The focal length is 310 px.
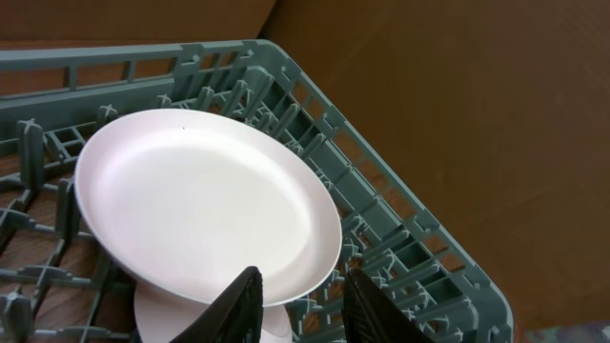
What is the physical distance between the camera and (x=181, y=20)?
1.552 ft

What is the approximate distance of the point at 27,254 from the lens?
229mm

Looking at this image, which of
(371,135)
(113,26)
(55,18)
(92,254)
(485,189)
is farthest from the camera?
(371,135)

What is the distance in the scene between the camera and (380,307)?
0.068 meters

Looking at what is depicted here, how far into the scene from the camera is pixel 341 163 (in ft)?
1.460

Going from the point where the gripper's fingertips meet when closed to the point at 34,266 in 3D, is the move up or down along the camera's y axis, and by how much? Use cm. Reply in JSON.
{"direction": "down", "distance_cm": 3.3}

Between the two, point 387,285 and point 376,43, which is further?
point 376,43

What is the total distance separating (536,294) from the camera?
1.718 feet

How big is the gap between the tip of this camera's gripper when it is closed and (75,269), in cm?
23.6

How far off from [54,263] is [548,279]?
0.662 meters

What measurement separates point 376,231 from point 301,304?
17.6 cm

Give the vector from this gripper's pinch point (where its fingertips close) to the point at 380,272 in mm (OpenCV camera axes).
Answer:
(106, 103, 320)

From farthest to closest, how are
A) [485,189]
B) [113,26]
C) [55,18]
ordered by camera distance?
[485,189] → [113,26] → [55,18]

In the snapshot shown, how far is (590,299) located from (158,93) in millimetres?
689

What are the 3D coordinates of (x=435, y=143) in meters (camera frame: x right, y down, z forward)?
(0.232, -0.047, 0.539)

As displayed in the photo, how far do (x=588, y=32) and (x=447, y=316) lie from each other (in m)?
0.407

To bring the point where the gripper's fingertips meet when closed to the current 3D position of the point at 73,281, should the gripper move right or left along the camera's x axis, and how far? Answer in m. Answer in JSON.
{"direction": "left", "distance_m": 0.173}

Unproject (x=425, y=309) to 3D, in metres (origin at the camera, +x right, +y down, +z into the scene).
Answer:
(0.166, 0.187, 0.414)

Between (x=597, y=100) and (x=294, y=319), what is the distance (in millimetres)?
472

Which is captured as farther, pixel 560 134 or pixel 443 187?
pixel 443 187

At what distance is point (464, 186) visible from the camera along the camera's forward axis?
0.533 meters

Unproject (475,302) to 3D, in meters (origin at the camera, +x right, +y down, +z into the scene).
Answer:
(0.228, 0.175, 0.405)

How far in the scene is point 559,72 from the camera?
1.359ft

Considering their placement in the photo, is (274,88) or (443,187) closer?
(274,88)

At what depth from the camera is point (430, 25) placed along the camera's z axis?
48.5 cm

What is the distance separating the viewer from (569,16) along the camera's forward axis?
39.2 cm

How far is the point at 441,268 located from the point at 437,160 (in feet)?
0.670
